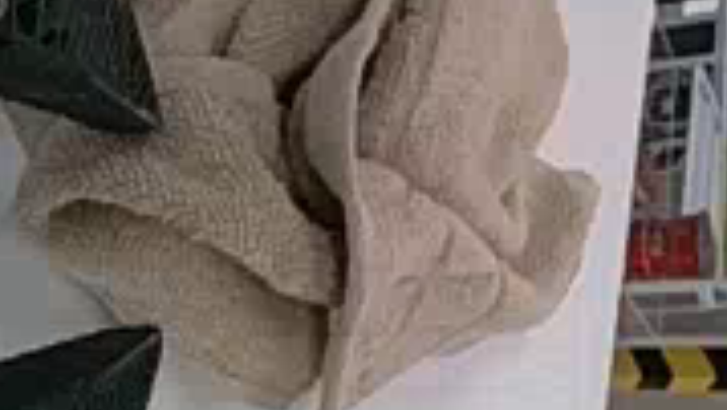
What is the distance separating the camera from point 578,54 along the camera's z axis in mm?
542

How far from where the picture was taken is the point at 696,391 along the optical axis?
212.2cm

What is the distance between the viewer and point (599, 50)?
0.569 meters

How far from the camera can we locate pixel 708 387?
6.885 feet

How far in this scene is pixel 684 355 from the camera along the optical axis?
6.904ft

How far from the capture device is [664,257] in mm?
1616

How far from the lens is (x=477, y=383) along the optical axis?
0.402 metres

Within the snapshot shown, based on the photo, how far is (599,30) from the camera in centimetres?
57.2

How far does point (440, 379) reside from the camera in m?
0.379
